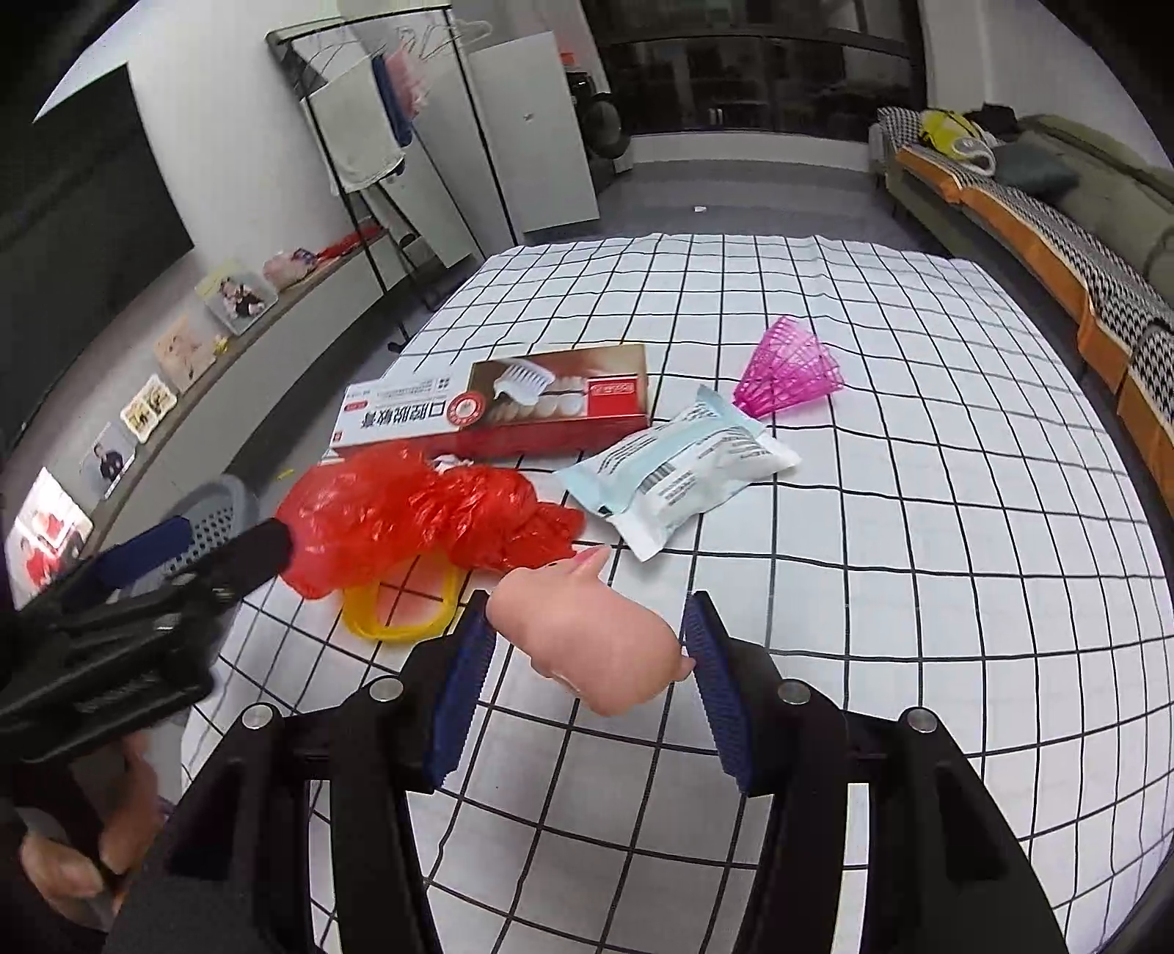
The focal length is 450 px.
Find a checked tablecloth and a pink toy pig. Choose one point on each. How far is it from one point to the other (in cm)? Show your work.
Checked tablecloth: at (918, 588), depth ≈ 17.6 cm
Pink toy pig: at (588, 643), depth ≈ 9.2 cm
Offset across the image ≈ 16.2 cm
Depth offset = 17.6 - 9.2 = 8.4 cm
Straight-line distance = √(offset across the image² + depth offset²) = √(16.2² + 8.4²) = 18.2 cm
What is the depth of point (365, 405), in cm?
27.3
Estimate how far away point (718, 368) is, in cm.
30.5
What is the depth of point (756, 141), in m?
2.11
